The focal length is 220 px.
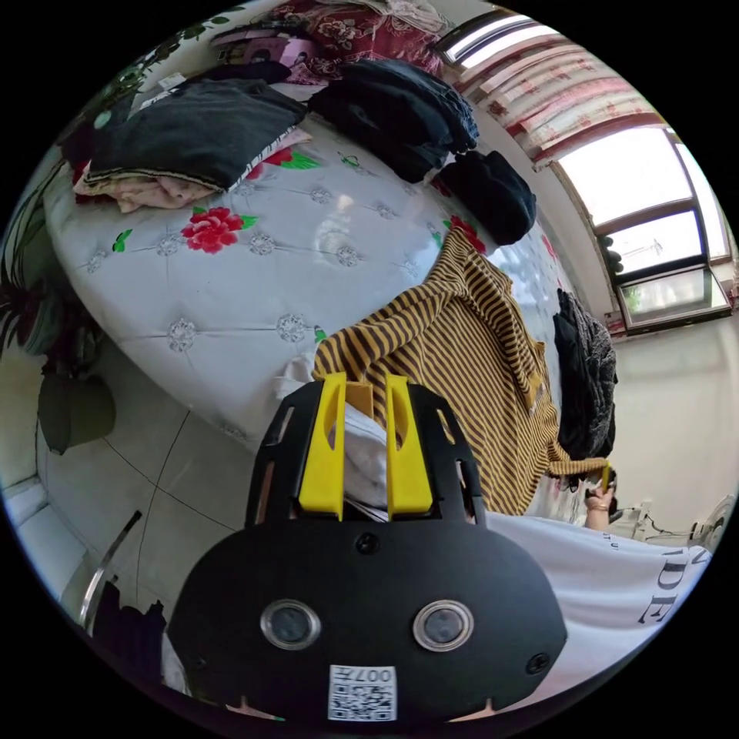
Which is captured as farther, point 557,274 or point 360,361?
point 557,274

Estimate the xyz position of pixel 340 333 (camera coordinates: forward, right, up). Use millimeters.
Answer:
(243, -38, 49)

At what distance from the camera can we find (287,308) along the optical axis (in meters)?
0.246

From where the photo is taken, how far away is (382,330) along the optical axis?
0.854 feet

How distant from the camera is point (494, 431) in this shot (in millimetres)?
416

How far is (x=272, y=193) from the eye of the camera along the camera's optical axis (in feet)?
0.794

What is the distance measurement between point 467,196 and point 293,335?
2.212 ft

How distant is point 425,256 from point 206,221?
0.378 meters

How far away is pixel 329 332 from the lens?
0.270m

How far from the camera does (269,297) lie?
0.236m

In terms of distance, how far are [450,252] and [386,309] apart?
0.825ft

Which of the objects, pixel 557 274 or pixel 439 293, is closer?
pixel 439 293

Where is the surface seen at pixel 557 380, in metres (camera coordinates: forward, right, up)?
(0.709, 0.765, -0.018)

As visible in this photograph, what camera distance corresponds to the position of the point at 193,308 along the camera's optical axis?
0.618 ft

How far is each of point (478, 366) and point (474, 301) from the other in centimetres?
13.4

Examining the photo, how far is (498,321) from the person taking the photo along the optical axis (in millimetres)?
436

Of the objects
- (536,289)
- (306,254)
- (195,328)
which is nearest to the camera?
(195,328)

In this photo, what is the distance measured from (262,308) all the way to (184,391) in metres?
0.133

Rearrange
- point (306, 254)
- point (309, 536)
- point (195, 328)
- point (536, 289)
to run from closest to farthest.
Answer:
point (309, 536)
point (195, 328)
point (306, 254)
point (536, 289)

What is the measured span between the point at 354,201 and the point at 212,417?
405 mm

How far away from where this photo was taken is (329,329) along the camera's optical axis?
27.0 centimetres

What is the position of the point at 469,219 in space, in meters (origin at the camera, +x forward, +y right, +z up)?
(0.511, 0.285, 0.467)

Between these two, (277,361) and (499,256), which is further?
(499,256)
